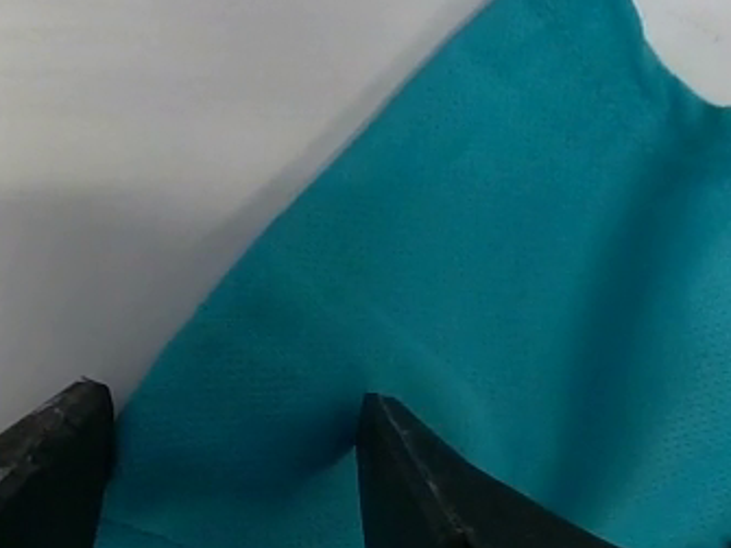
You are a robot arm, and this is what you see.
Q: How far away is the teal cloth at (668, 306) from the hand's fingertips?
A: 79 mm
